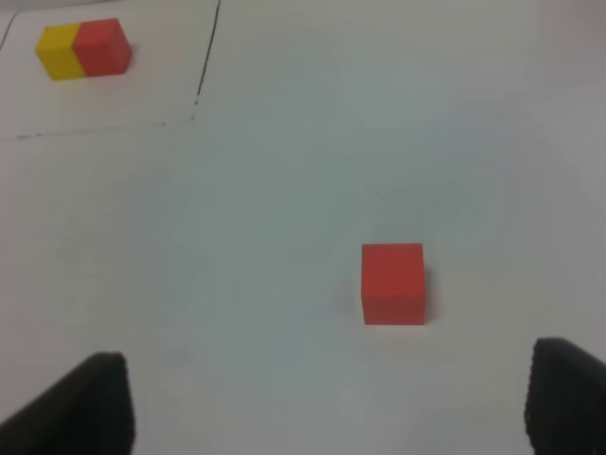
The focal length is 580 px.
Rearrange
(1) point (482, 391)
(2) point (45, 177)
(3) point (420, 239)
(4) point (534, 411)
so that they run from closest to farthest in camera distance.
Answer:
(4) point (534, 411), (1) point (482, 391), (3) point (420, 239), (2) point (45, 177)

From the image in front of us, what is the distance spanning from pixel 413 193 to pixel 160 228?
0.204m

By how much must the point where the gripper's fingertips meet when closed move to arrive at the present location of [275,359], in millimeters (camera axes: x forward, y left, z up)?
(263, 22, -57)

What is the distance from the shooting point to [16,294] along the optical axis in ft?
1.447

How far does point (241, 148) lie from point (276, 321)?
0.590 feet

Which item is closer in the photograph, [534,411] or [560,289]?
[534,411]

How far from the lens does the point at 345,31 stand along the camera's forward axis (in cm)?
60.3

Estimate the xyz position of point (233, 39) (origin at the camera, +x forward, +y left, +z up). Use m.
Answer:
(0.617, 0.076, 0.201)

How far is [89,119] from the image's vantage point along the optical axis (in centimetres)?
56.0

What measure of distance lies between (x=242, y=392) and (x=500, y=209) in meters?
0.232

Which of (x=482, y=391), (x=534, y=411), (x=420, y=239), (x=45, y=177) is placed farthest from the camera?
(x=45, y=177)

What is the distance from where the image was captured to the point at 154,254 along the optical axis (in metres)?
0.449

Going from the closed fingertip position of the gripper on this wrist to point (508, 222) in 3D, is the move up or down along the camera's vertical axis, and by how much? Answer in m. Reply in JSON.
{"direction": "up", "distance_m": 0.034}

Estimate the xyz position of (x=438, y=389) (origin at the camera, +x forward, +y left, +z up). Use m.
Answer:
(0.359, -0.083, -0.099)

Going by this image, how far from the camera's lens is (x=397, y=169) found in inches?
18.73

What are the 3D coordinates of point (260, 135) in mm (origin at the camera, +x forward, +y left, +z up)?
(520, 40, 84)

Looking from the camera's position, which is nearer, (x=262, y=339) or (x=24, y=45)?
(x=262, y=339)

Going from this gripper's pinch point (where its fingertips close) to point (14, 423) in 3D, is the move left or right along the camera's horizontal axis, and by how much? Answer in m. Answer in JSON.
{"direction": "left", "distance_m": 0.048}

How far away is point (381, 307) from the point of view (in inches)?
14.69

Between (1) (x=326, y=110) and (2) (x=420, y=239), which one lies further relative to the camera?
(1) (x=326, y=110)

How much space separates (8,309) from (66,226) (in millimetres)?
80

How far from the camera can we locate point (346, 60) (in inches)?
22.58

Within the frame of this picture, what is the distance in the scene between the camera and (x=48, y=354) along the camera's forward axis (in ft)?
1.330

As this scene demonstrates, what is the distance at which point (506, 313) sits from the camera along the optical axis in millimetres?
386

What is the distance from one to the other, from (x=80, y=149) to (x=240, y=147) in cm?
15.1

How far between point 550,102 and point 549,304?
20.5 centimetres

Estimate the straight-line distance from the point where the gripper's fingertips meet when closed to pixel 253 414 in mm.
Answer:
259
